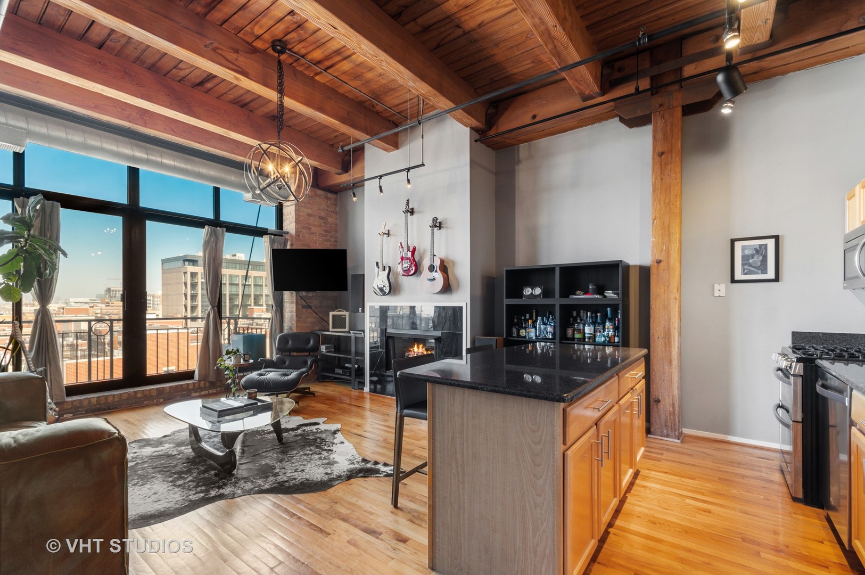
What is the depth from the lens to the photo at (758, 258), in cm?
313.4
